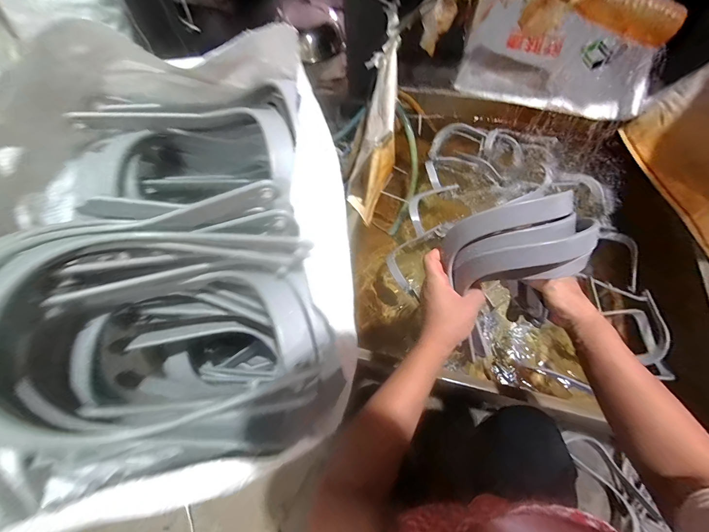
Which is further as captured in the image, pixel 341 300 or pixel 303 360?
pixel 341 300

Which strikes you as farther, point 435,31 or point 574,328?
point 435,31

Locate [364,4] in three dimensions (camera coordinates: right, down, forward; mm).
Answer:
(29, -765, 879)

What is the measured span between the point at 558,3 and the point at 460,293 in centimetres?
66.0

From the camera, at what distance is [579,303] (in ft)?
1.283

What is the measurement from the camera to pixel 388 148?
893 millimetres

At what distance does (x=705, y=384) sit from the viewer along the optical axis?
60.8cm

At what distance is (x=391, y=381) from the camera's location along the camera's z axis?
0.342m

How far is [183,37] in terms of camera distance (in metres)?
1.078

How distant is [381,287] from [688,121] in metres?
0.833

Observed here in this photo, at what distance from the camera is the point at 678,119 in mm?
716

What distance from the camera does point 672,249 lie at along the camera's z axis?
70.9 centimetres

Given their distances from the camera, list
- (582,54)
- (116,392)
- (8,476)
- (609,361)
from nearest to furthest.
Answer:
(8,476)
(116,392)
(609,361)
(582,54)

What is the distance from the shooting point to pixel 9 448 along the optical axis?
0.201 m

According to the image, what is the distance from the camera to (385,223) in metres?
1.009

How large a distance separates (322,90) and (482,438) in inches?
47.37

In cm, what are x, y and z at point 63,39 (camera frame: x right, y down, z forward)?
(-24.3, -18.9, 25.1)

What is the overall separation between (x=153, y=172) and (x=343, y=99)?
0.932 meters

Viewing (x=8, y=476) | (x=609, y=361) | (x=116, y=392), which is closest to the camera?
(x=8, y=476)

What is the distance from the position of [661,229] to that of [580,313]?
0.602 metres

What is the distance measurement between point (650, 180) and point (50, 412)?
1.247 m

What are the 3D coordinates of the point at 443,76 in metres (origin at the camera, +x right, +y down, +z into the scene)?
(0.310, -0.662, 1.053)

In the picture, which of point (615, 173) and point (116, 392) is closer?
point (116, 392)
